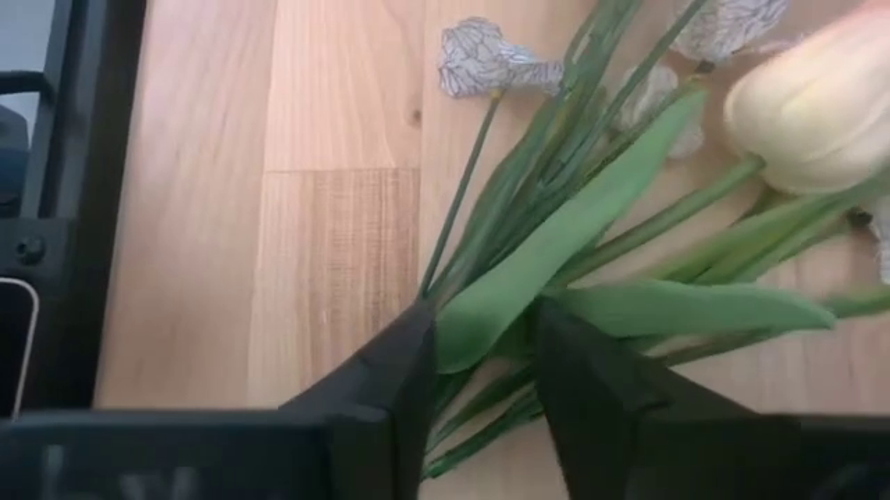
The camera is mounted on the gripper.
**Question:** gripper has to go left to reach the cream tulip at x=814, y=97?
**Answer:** No.

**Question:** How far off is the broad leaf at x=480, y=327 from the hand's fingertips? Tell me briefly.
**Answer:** 0.5 inches in a straight line.

